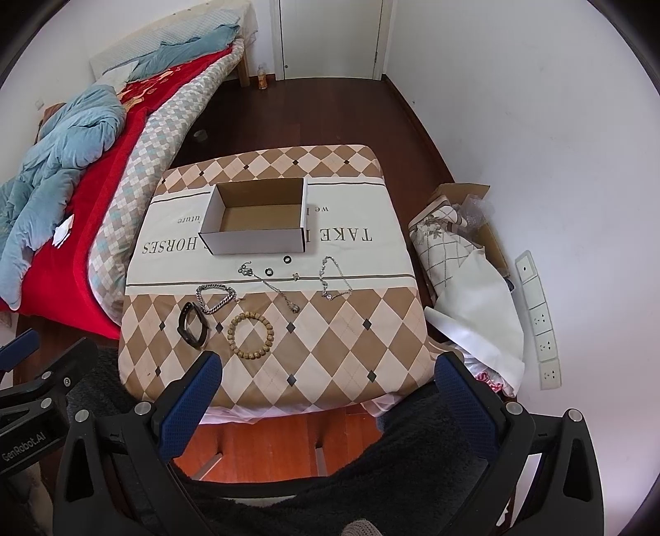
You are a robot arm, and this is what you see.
Query: Tell me which of point <327, 97> and point <381, 197> sits nearer to the lens.
Result: point <381, 197>
Query: the depth at point <228, 203> (millimeters)? Number only.
Result: 478
Query: What is the depth value of point <236, 405> (millimeters)? Number only.
Result: 342
Query: Work out how far point <284, 205> is from point <381, 197>. Use millimeters. Number only.
Result: 206
Query: please estimate depth for point <474, 145>
Use millimeters. Number only.
Result: 836
